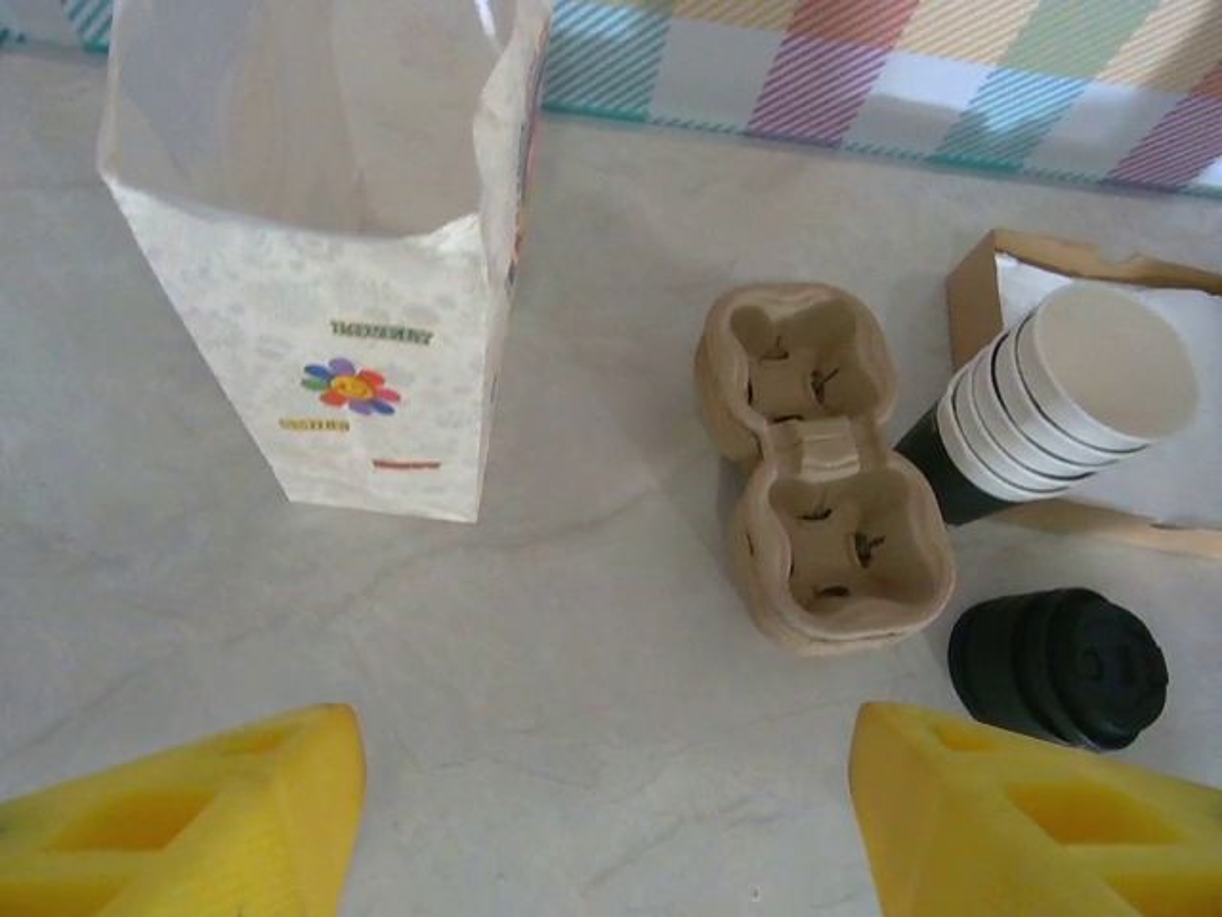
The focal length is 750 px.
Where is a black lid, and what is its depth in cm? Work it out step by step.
Position in the image: (1104, 658)
Endpoints: (1052, 617), (1153, 719)
Apparent size = √((1153 − 1052)² + (719 − 617)²) = 144 px
Real size ≈ 7.8 cm
Distance = focal length × real size / apparent size = 750 × 7.8 / 144 = 40.6 cm
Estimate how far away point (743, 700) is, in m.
0.440
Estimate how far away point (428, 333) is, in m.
0.269
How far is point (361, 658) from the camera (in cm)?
41.4
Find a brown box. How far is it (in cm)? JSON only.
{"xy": [974, 297], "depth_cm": 55.2}
